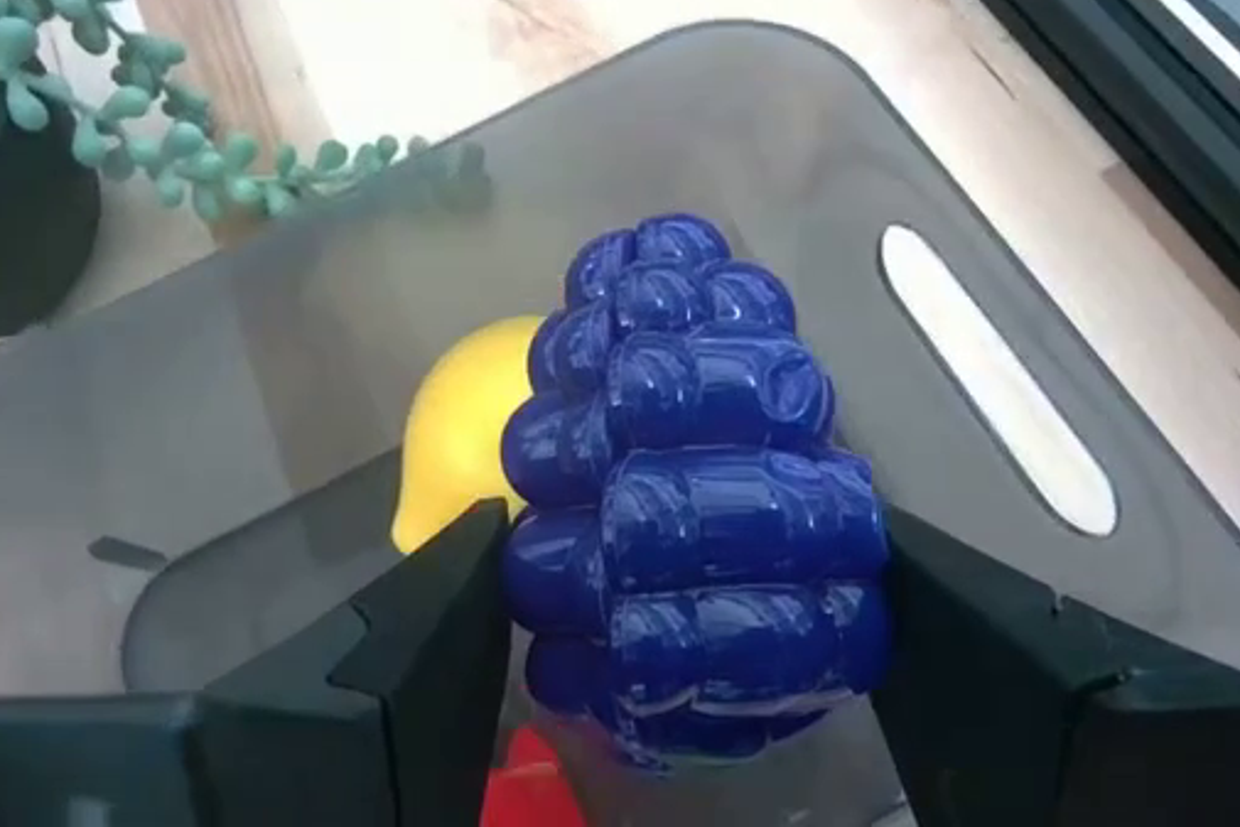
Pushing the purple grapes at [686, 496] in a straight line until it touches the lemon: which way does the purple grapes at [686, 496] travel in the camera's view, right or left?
left

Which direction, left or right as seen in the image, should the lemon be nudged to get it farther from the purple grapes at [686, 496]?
left

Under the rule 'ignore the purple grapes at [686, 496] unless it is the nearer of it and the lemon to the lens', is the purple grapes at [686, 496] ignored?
no

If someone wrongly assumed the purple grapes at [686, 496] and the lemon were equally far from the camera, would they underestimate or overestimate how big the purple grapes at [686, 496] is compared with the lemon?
overestimate

